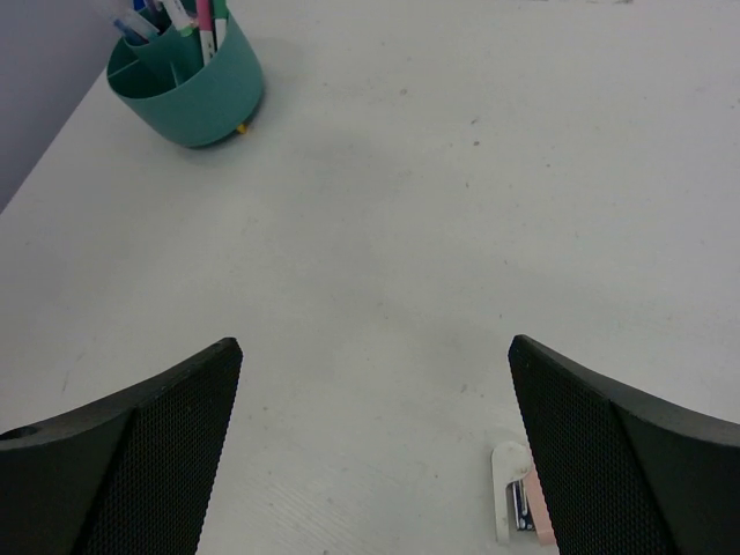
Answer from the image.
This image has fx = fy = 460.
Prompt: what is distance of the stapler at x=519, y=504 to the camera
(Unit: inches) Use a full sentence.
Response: The distance between the lens and the stapler at x=519, y=504 is 12 inches.

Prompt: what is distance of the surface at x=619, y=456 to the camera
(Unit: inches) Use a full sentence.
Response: The distance between the lens and the surface at x=619, y=456 is 3 inches.

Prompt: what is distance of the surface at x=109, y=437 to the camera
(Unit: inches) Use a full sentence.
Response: The distance between the lens and the surface at x=109, y=437 is 3 inches.

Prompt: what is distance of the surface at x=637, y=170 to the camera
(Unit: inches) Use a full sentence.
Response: The distance between the lens and the surface at x=637, y=170 is 15 inches.

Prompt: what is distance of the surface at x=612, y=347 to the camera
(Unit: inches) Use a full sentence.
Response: The distance between the lens and the surface at x=612, y=347 is 13 inches.

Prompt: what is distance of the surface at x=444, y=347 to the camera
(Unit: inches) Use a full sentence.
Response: The distance between the lens and the surface at x=444, y=347 is 15 inches.

